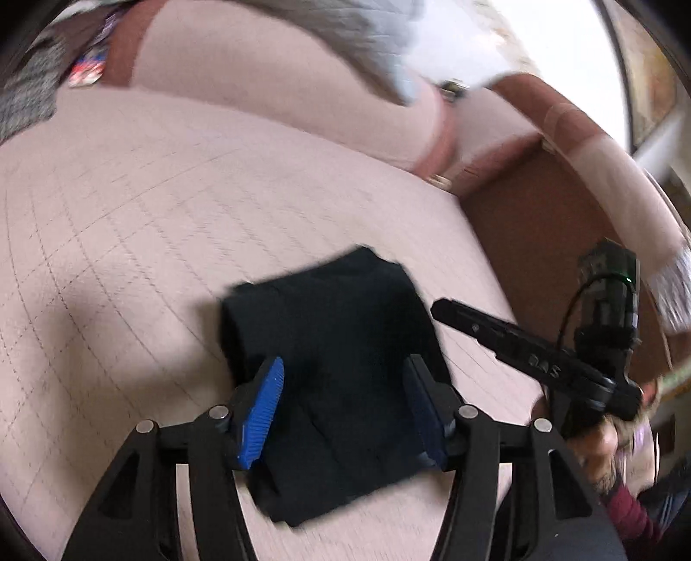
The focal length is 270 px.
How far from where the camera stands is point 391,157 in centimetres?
54.2

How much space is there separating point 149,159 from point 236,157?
0.107 m

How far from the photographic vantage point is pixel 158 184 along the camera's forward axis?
192 mm

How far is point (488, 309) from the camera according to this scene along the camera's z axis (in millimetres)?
459

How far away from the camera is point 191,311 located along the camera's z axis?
0.167 meters

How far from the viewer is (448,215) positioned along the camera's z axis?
22.87 inches

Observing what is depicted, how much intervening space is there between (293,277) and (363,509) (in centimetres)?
19.8

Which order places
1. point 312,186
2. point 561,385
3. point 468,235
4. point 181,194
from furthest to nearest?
1. point 468,235
2. point 312,186
3. point 181,194
4. point 561,385

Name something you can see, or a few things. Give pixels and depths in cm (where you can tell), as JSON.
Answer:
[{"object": "pink quilted seat", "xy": [151, 241], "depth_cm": 16.8}, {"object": "brown armrest", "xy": [553, 241], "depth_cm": 51.1}, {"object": "black pants", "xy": [332, 341]}]

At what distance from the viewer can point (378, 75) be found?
0.372 metres

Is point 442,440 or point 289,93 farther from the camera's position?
point 289,93

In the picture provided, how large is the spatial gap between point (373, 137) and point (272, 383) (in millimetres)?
534

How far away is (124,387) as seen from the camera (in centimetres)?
11.4

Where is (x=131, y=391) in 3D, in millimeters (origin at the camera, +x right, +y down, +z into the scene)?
(-130, 63, 116)

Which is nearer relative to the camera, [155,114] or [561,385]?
[561,385]

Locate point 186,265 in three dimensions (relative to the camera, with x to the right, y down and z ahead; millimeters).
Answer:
(-121, -19, 179)

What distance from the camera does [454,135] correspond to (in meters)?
0.598

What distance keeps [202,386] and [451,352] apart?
0.283 meters
